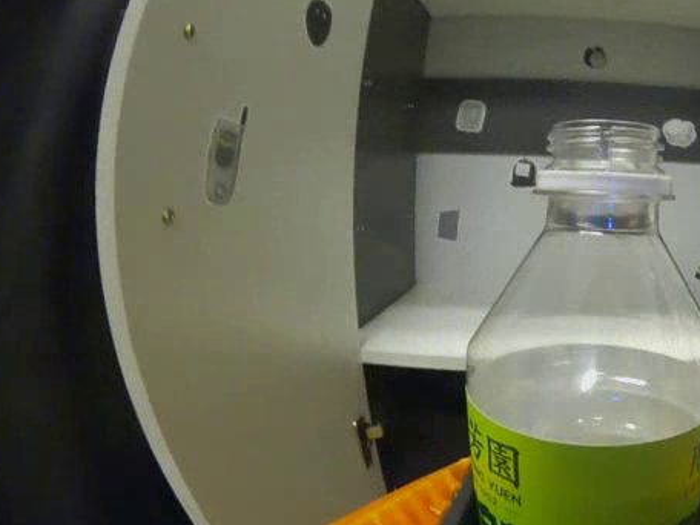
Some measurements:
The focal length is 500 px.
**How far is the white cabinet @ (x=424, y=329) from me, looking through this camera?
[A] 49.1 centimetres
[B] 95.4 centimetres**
[A]

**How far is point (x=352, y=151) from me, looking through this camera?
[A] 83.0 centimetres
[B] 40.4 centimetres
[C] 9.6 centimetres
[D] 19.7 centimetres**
[B]

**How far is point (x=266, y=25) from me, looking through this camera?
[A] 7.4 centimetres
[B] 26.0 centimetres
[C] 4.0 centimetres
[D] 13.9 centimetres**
[B]

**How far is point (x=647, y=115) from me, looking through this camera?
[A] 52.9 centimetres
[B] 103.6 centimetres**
[A]

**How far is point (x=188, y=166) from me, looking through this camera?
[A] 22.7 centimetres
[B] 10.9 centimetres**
[A]

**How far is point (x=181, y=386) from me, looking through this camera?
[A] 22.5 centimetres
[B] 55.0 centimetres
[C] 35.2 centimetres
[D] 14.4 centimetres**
[A]

